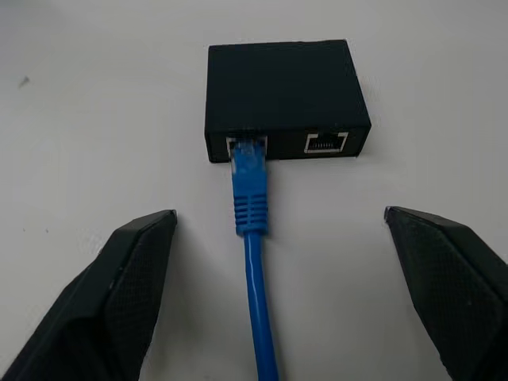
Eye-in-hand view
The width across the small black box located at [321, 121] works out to 5.4 centimetres.
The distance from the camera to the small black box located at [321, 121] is 10.3 centimetres.
